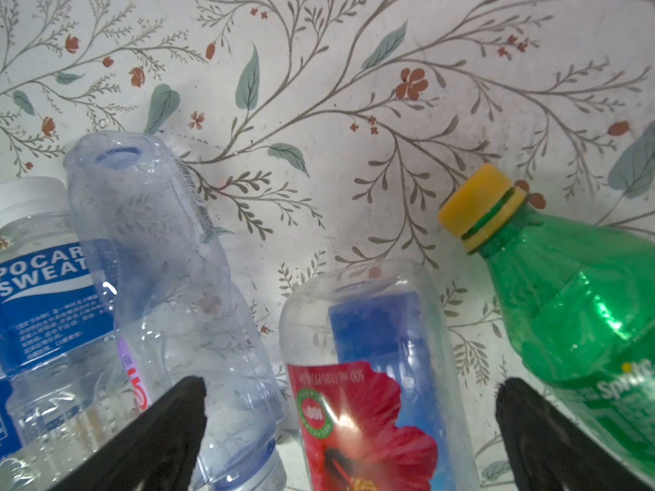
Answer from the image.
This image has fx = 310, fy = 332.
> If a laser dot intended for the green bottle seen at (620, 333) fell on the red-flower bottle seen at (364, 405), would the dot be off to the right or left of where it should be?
left
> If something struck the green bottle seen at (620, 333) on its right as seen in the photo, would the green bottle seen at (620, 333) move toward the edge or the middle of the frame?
the middle
